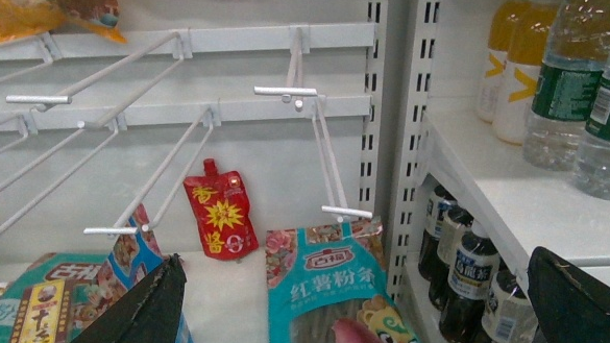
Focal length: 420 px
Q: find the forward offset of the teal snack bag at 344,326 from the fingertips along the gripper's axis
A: 28.0cm
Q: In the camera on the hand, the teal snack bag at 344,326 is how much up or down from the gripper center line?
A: 35.0cm down
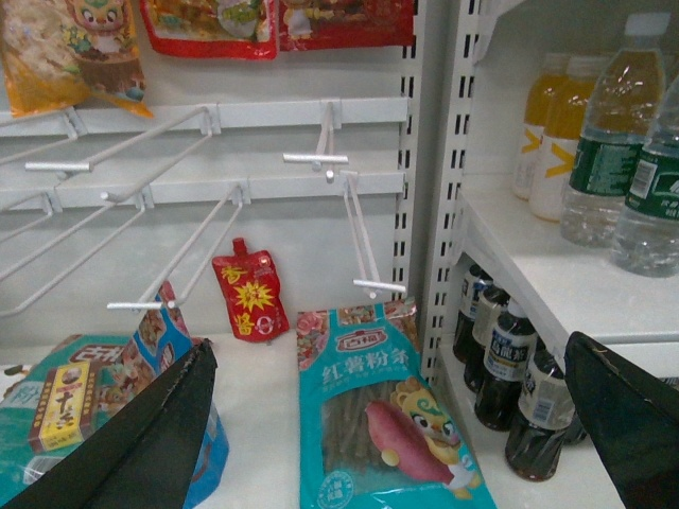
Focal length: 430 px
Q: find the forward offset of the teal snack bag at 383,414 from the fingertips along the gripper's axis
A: 26.9cm
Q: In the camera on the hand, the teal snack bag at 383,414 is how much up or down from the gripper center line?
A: 33.9cm down
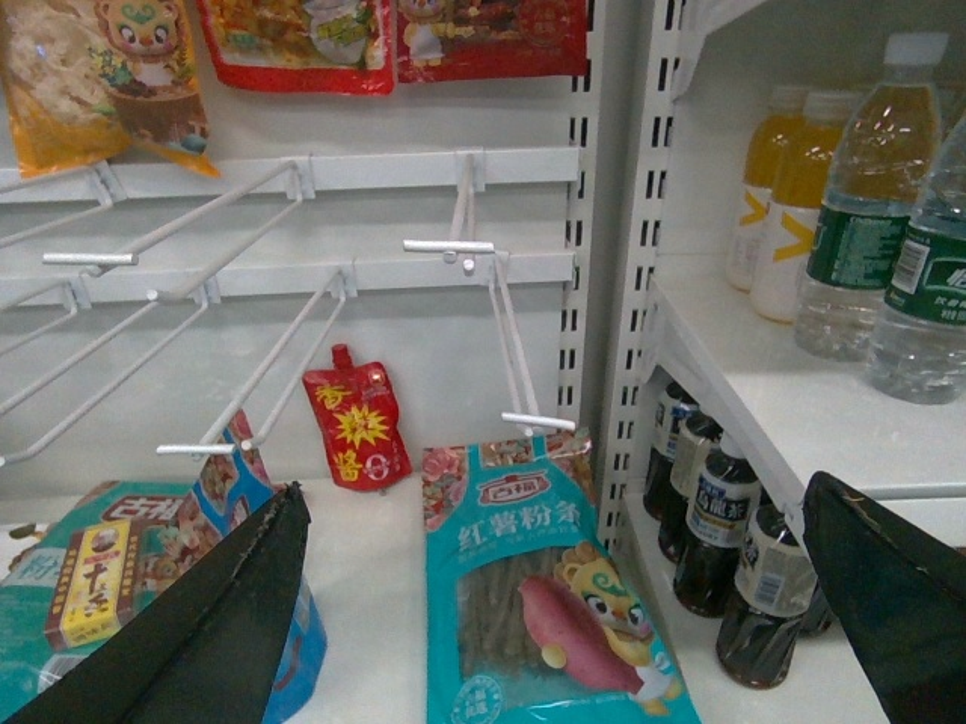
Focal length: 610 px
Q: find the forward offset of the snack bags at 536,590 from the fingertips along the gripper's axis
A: 27.6cm
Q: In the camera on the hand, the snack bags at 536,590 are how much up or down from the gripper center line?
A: 34.9cm down
